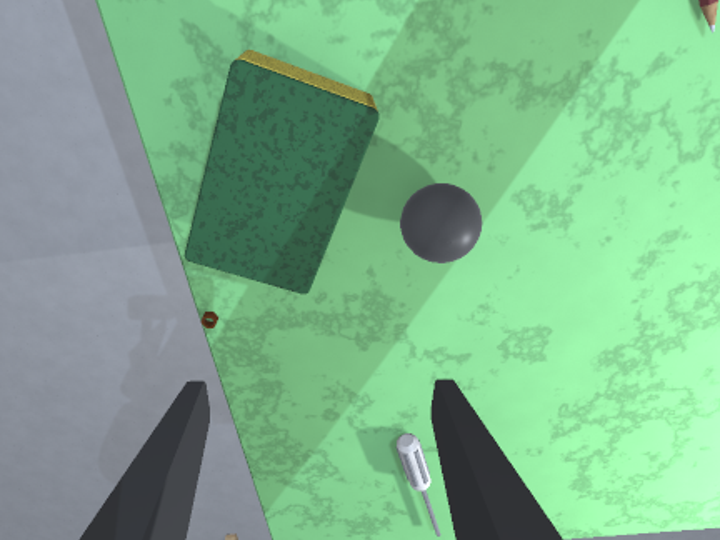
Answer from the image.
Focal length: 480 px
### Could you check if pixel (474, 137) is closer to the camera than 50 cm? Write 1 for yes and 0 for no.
1

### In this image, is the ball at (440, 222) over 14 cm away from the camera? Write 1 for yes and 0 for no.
1

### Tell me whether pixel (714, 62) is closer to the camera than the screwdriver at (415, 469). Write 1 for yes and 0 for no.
1

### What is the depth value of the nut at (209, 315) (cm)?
Estimated at 30.4 cm.

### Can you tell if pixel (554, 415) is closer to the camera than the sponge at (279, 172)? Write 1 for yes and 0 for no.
0

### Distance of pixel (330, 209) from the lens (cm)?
Roughly 23.3 cm.

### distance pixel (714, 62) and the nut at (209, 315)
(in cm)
Straight line: 30.9 cm.

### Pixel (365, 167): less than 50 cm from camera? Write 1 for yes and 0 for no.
1

